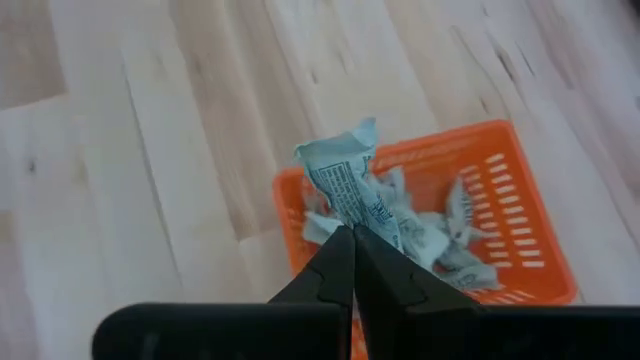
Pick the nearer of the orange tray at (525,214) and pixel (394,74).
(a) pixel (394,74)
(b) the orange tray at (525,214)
(b)
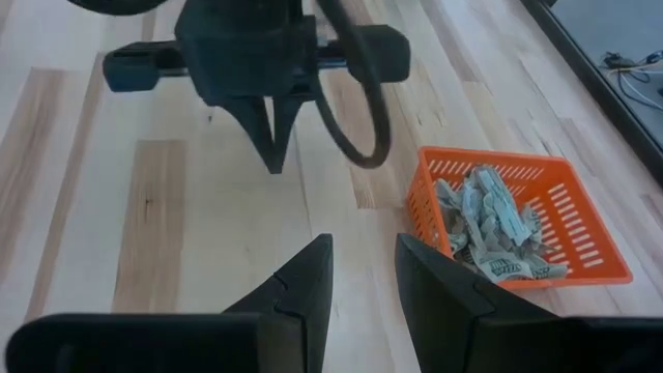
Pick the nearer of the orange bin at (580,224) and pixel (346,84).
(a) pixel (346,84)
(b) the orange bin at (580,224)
(b)
